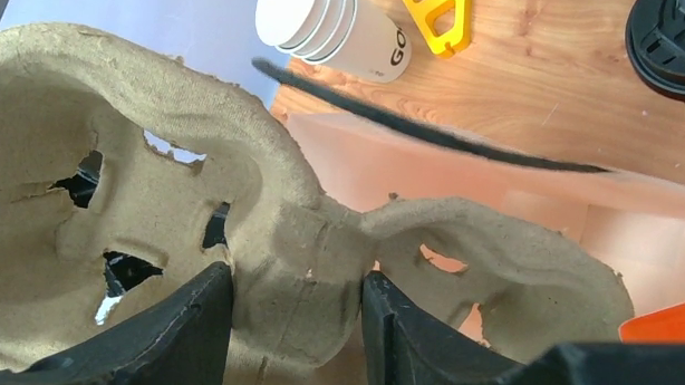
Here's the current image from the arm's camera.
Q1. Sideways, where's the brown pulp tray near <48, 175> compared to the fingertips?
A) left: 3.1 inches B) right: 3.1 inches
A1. A

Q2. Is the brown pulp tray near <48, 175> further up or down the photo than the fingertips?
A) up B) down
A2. A

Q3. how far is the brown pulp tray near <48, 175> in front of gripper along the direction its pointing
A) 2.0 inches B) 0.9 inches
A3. B

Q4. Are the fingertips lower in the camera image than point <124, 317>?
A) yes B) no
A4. B

